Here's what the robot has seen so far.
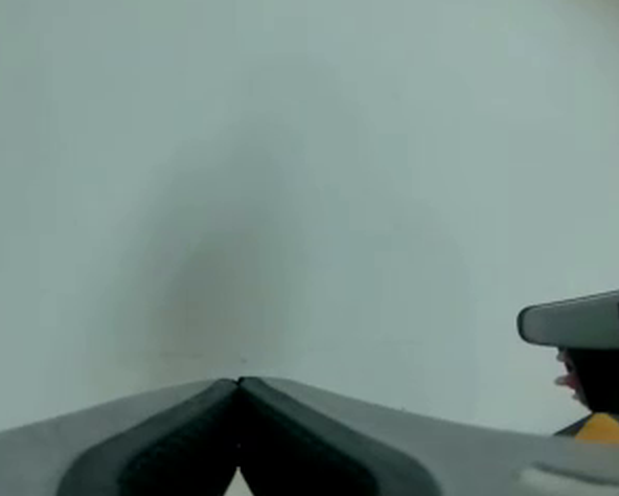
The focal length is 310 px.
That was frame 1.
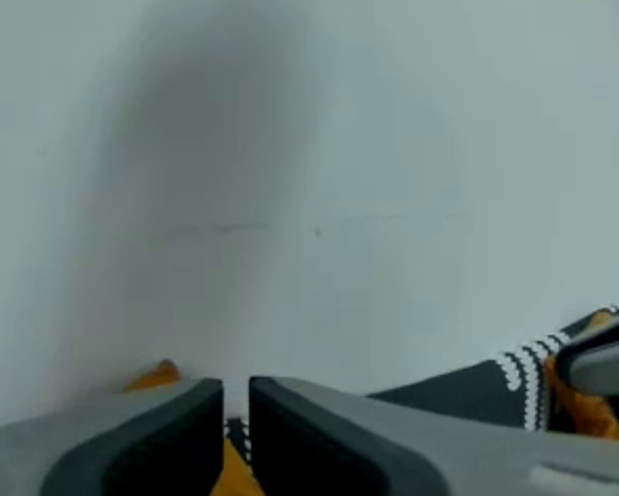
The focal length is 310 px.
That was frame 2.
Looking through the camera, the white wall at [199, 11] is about 308 millimetres away.
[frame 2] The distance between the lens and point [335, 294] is 455 millimetres.
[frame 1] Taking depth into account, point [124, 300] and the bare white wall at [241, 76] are 437 millimetres apart.
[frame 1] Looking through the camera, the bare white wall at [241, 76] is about 508 millimetres away.
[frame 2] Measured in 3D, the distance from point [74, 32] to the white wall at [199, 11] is 154 millimetres.
